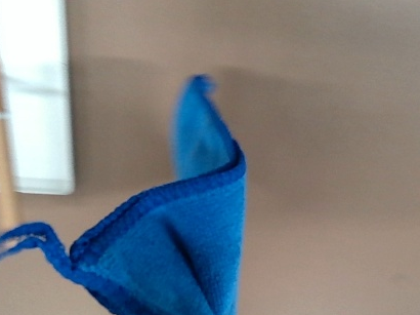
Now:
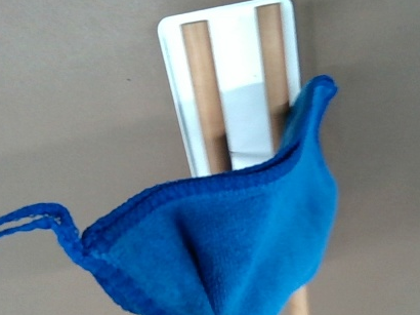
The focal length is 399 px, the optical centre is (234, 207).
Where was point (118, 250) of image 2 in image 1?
moved
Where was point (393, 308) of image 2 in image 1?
hidden
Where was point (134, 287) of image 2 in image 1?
moved
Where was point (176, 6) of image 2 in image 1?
out of view
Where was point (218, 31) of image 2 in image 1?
out of view
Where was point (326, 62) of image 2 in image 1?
[93, 5]
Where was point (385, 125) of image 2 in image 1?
[149, 86]
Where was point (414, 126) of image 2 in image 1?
[175, 94]
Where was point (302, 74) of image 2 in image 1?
[68, 10]
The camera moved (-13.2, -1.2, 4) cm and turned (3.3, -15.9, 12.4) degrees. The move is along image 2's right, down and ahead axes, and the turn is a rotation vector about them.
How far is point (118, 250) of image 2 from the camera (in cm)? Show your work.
Same point in image 1: it moved, so can't triangulate
Estimated depth ≈ 12.2 cm
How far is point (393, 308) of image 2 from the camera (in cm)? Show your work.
Same point in image 1: hidden, so can't triangulate
Estimated depth ≈ 45.4 cm
